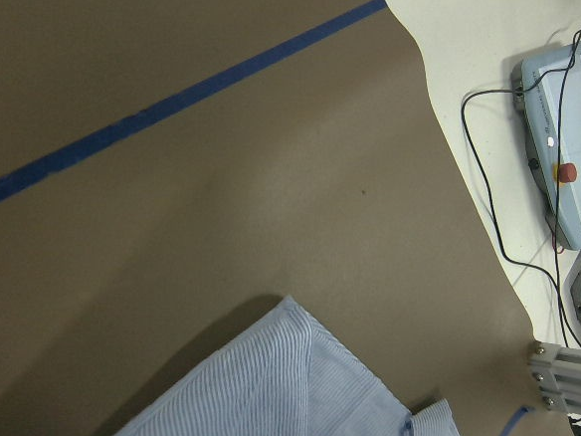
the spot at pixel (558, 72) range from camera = 69.8 cm
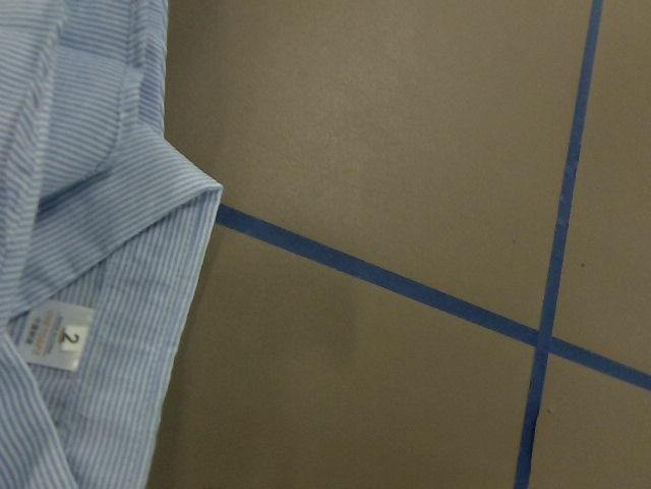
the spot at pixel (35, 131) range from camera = 19.6 cm
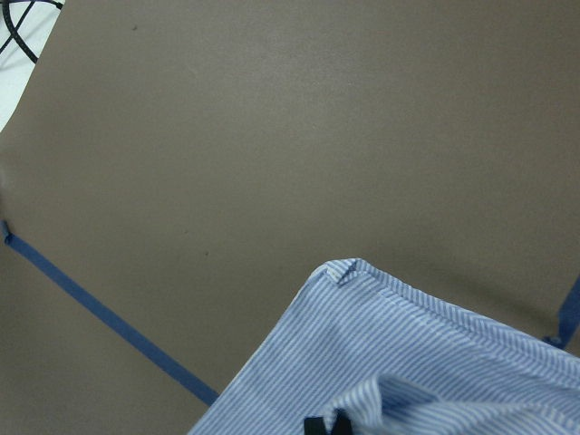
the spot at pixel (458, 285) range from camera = 21.3 cm
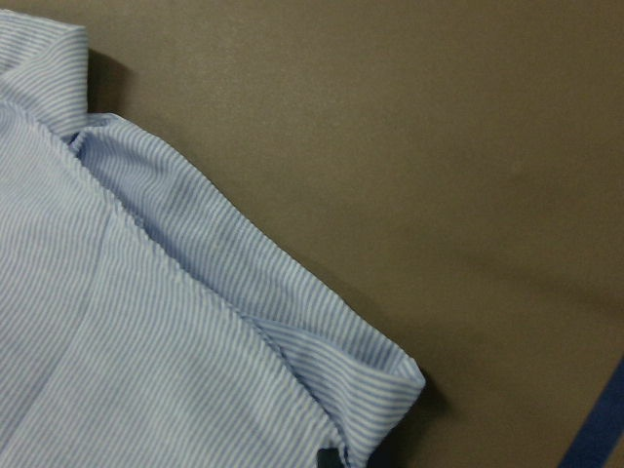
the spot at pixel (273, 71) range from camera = 18.8 cm
